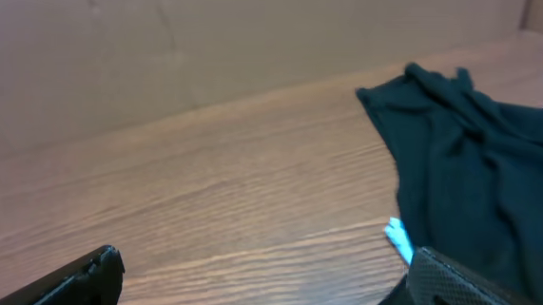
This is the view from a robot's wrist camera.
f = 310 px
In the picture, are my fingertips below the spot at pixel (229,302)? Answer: No.
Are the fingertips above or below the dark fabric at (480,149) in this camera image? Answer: The fingertips appear below the dark fabric at (480,149) in the camera image.
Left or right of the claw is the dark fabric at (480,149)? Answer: Looks like right.
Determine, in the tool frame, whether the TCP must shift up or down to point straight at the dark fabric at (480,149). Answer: Go down.
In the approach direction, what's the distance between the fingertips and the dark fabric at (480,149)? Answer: 26 centimeters from the fingertips.
